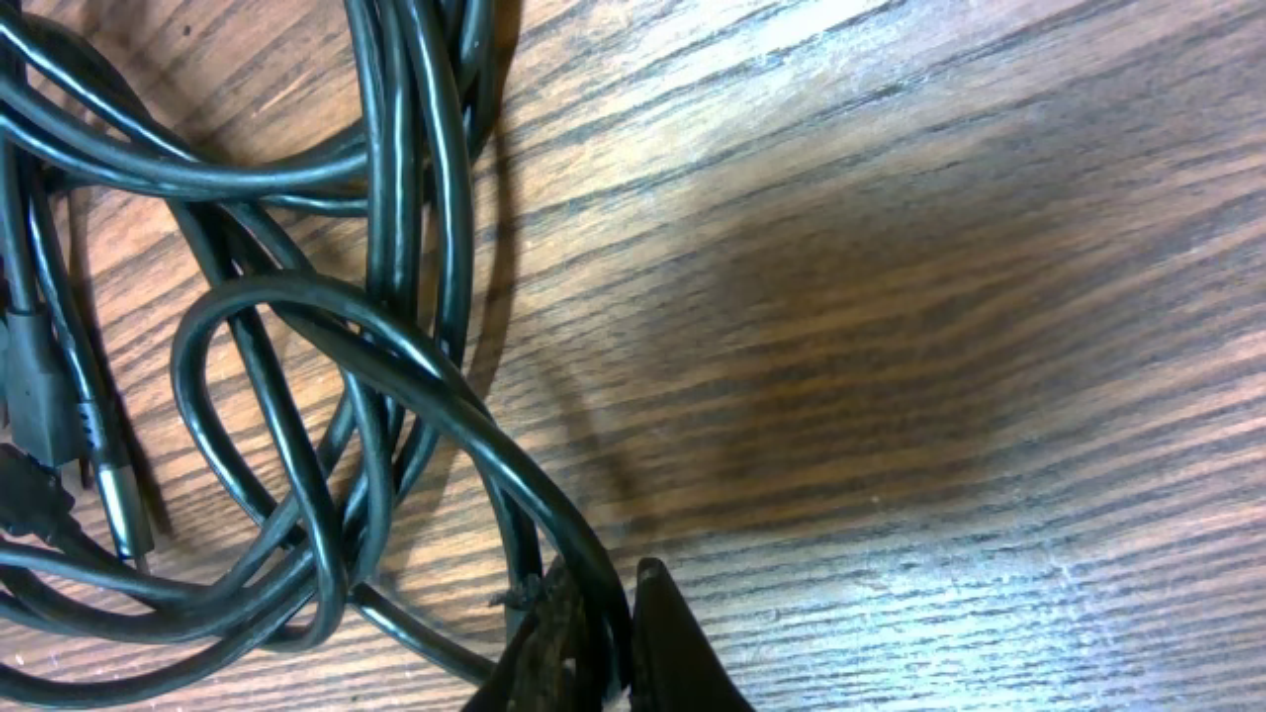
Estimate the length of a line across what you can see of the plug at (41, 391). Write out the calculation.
Physical span: about 3.3 cm
Endpoints: (31, 314), (52, 465)
Span in the image = sqrt((52 - 31)^2 + (465 - 314)^2) = 152 px
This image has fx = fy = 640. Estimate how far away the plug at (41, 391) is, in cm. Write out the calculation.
Depth = focal length * physical span / span in the image = 640 * 3.3 / 152 = 13.9 cm
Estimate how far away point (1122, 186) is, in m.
0.079
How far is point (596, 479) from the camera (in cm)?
11.1
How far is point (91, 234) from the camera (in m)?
0.133
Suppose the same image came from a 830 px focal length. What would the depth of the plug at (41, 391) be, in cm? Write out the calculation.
Depth = focal length * physical span / span in the image = 830 * 3.3 / 152 = 18.0 cm
